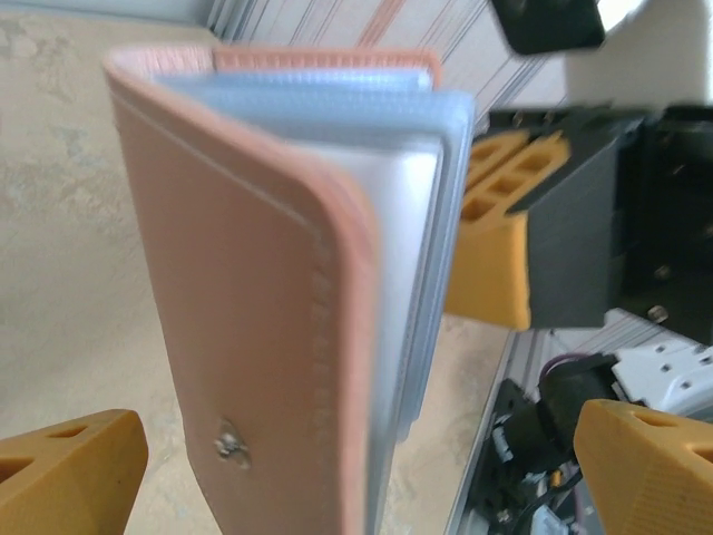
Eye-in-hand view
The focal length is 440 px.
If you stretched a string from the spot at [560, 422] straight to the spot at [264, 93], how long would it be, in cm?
42.5 cm.
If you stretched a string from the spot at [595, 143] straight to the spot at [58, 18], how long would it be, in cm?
64.8 cm.
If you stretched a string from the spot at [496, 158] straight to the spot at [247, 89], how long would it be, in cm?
8.8 cm.
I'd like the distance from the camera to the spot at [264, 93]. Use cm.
8.4 cm.
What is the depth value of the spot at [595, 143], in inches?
4.7 in.
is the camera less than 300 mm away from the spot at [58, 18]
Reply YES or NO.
NO.
